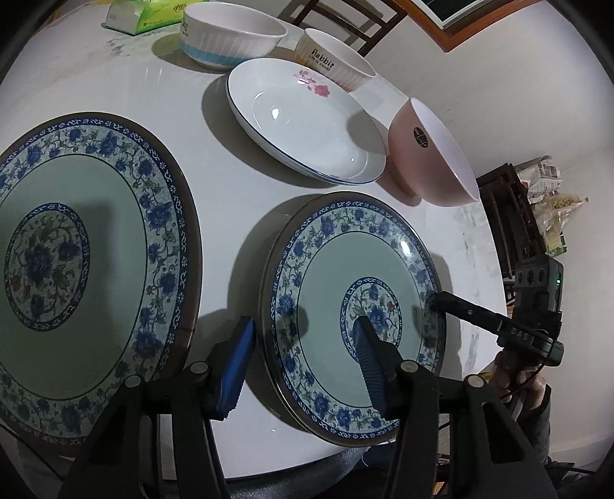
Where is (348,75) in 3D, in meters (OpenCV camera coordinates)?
(0.050, -0.218, 0.211)

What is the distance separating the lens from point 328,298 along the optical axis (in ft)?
0.524

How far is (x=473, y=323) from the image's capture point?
0.602 ft

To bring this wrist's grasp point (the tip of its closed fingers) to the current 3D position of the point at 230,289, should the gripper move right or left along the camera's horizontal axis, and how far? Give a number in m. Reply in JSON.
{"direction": "left", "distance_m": 0.044}

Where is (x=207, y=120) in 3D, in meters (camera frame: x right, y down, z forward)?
(-0.079, -0.113, 0.154)

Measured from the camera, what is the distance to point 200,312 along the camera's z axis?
0.392 ft

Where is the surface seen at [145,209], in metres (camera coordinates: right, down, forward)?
(-0.088, -0.028, 0.106)

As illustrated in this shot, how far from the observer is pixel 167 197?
0.108 metres

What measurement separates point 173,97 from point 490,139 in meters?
2.084

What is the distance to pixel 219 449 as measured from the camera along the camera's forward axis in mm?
97

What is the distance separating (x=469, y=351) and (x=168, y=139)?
0.445 metres

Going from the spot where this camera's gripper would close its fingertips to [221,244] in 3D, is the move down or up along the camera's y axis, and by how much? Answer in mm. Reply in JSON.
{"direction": "up", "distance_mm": 45}

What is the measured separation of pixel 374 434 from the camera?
0.131 metres

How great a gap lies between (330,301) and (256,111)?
179mm

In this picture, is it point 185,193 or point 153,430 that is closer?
point 153,430

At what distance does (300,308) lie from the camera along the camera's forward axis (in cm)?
14.4

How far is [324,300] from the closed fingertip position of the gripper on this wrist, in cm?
3.1

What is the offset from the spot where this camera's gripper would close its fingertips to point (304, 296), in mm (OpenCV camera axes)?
(-1, -12, 18)

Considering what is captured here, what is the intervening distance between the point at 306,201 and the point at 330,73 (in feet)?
0.580

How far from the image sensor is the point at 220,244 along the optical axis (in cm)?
13.7

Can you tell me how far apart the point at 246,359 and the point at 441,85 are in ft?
5.096

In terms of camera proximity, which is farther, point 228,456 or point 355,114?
point 355,114

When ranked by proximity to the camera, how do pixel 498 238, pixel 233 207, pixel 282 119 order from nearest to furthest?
1. pixel 233 207
2. pixel 282 119
3. pixel 498 238

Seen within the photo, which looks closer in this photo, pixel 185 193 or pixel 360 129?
pixel 185 193

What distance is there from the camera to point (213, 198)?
141mm

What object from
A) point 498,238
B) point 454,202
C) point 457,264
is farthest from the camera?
point 498,238

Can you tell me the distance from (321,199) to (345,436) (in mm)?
160
